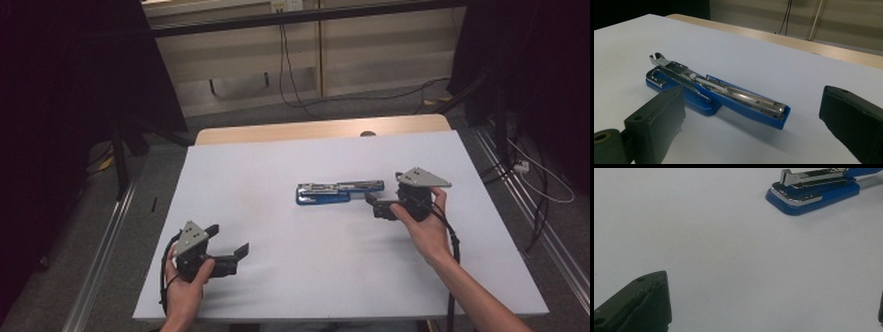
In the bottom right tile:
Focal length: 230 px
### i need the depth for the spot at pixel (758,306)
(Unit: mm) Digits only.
173

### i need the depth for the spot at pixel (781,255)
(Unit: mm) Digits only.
219

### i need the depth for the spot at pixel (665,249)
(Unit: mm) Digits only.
219

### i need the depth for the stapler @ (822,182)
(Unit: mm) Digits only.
288

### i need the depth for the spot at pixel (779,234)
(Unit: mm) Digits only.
243

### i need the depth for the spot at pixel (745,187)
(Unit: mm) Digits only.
319

